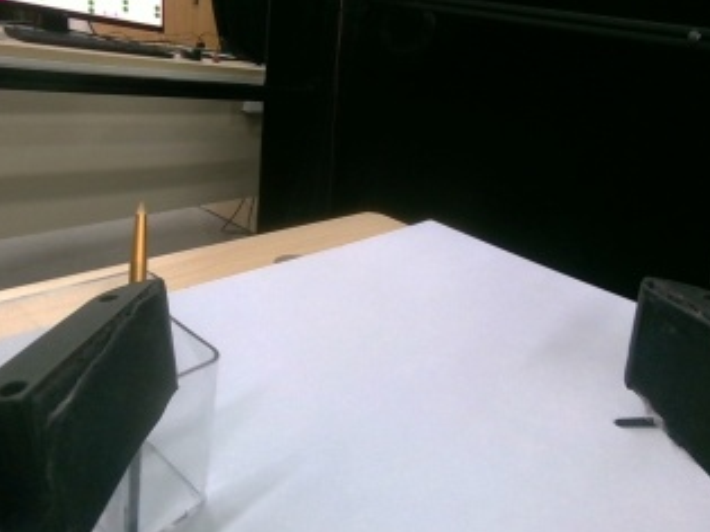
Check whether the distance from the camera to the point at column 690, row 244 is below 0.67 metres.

Nope.

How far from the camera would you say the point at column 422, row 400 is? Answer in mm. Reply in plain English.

The estimated depth of the point at column 422, row 400 from the camera is 339 millimetres.

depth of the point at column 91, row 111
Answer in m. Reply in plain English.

The point at column 91, row 111 is at a depth of 1.363 metres.

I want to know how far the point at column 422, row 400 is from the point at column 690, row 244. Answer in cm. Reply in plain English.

A straight line from the point at column 422, row 400 to the point at column 690, row 244 would be 101.7 centimetres long.

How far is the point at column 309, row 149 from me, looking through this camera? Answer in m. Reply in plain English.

The point at column 309, row 149 has a depth from the camera of 1.525 metres.

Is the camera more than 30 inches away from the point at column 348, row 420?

Nope.

